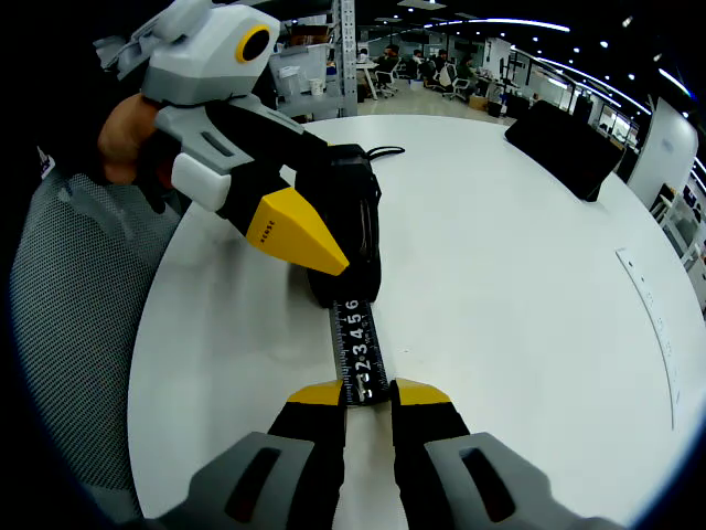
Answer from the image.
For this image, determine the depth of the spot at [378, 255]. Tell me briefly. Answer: Roughly 13 cm from the viewpoint.
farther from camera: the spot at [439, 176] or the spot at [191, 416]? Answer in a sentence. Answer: It's the spot at [439, 176].
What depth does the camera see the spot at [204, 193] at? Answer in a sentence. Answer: I'd say 9 cm.
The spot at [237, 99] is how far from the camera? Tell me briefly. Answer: Estimated at 12 cm.
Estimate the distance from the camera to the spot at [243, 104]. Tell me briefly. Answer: Maybe 12 cm.
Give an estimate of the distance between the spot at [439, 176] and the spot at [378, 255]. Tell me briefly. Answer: About 18 cm apart.
